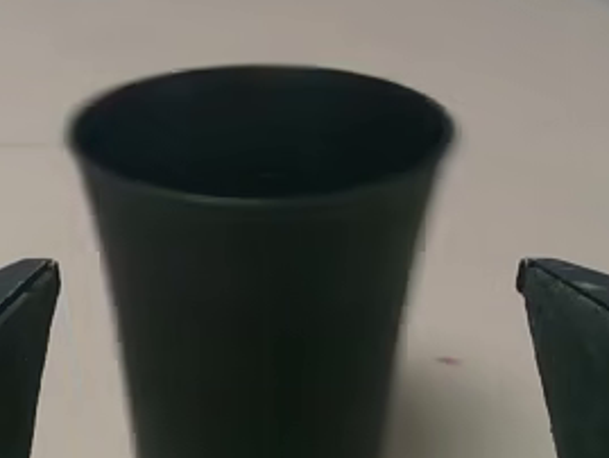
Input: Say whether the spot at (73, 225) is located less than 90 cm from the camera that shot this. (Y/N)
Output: Y
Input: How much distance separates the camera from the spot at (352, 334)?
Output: around 18.0 cm
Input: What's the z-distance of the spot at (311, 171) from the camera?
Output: around 22.6 cm
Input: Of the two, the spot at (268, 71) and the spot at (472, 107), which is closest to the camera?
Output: the spot at (268, 71)
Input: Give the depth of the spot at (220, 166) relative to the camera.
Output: around 22.5 cm
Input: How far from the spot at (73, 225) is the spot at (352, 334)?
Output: around 24.5 cm
